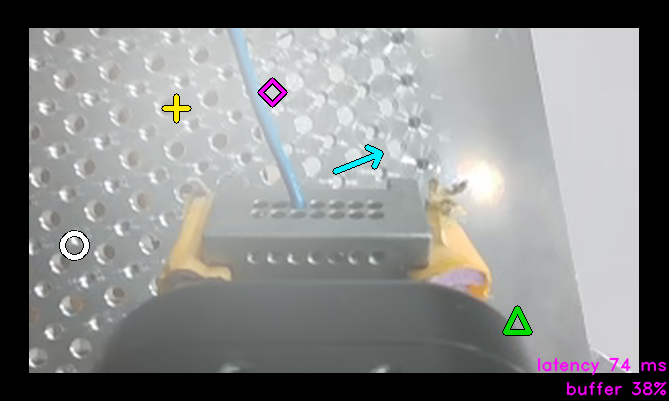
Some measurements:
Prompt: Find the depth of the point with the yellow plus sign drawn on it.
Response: 27.2 centimeters

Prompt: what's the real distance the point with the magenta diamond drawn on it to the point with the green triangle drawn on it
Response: 15.8 centimeters

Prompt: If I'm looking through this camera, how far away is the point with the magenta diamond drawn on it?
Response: 27.5 centimeters

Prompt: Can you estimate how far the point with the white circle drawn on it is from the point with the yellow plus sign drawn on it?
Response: 7.7 centimeters

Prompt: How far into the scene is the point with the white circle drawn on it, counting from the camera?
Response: 27.3 centimeters

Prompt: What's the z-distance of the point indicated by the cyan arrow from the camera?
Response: 28.3 centimeters

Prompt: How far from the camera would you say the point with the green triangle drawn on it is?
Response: 29.6 centimeters

